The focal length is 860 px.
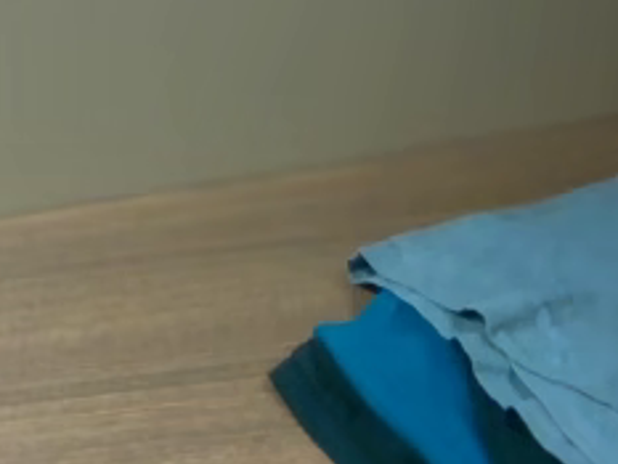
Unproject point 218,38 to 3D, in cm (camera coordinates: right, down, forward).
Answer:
(-6.1, -12.7, 56.7)

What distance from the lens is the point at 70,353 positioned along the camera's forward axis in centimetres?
44.9

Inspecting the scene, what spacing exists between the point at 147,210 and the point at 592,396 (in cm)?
33.6

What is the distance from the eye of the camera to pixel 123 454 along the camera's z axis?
14.84 inches

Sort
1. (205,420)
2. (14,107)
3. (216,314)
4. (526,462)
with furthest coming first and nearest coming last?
(14,107) > (216,314) > (205,420) > (526,462)

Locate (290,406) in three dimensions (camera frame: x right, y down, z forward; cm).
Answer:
(-1.0, 8.0, 39.7)

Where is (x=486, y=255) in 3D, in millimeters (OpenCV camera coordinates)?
(83, 12, 442)

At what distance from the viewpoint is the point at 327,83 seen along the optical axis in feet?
1.955

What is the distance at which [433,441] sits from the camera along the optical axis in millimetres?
339

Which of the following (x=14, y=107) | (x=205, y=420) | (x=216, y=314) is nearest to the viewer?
(x=205, y=420)

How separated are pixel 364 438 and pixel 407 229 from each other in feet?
0.635

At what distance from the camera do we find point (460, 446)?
0.335m

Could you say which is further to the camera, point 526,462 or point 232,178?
point 232,178

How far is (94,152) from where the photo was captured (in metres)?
0.591

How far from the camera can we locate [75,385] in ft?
1.389

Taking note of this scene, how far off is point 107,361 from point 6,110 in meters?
0.221

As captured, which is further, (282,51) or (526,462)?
(282,51)

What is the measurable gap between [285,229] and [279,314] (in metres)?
0.093

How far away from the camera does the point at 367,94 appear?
1.983ft

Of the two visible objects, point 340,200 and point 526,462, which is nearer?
point 526,462

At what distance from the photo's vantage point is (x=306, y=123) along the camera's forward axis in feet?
1.994

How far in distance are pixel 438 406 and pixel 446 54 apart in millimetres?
310

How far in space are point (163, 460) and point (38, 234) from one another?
0.844 ft
